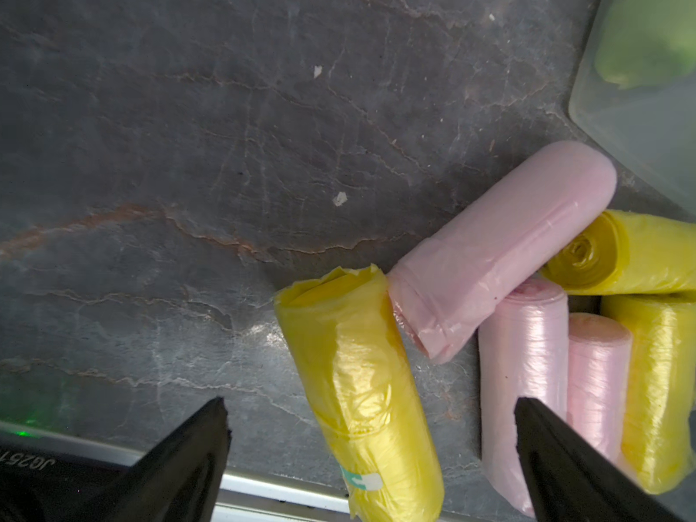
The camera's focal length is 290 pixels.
1. What's the z-distance of the point at (181, 26) from the camera?
a. 13 cm
b. 8 cm
c. 5 cm
d. 20 cm
a
2. Estimate, in the real 3D scene, the distance from the point at (690, 349) to the point at (259, 222).
a. 28 cm
b. 14 cm
a
3. Could you estimate how far the point at (27, 442) is from the camera?
a. 8 cm
b. 15 cm
b
